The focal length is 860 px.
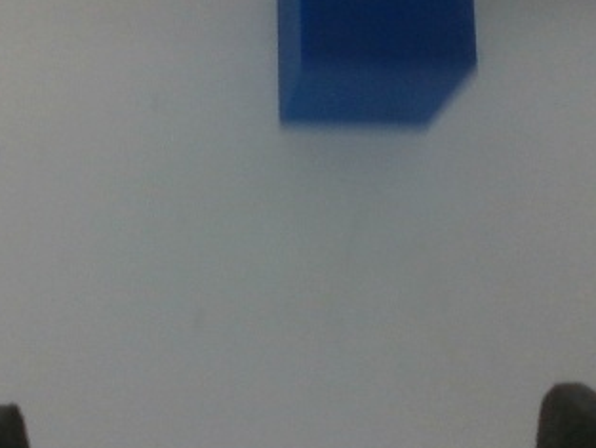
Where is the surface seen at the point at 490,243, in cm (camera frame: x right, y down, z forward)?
(6.3, 0.6, 28.5)

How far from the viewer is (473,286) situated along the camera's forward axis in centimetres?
28.1

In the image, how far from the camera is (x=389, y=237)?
28.2 cm

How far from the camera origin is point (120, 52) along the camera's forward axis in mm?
285

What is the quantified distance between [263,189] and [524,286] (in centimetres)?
9.1

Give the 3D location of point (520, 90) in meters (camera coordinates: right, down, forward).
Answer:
(0.076, -0.046, 0.299)

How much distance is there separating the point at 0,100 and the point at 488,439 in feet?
0.620

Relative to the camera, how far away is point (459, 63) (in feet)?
0.792

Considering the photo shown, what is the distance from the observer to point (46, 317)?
0.263 m

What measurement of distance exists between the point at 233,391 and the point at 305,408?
2.3 centimetres

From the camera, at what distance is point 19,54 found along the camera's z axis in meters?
0.281

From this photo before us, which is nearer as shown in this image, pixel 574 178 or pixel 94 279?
pixel 94 279

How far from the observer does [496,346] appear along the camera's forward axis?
27.8cm

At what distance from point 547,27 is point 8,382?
0.215 metres

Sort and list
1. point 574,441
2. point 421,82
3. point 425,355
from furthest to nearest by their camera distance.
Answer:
point 425,355 > point 421,82 > point 574,441

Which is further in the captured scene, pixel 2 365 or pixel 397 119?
pixel 397 119

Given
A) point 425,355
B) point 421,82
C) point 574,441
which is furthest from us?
point 425,355

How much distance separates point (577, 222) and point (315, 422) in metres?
0.110

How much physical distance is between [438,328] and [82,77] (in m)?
0.142

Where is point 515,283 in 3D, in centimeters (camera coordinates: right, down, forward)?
(7.1, 1.9, 28.3)

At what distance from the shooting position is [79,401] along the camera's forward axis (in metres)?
0.259

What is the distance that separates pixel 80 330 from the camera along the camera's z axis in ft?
0.865

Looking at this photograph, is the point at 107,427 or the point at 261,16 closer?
the point at 107,427
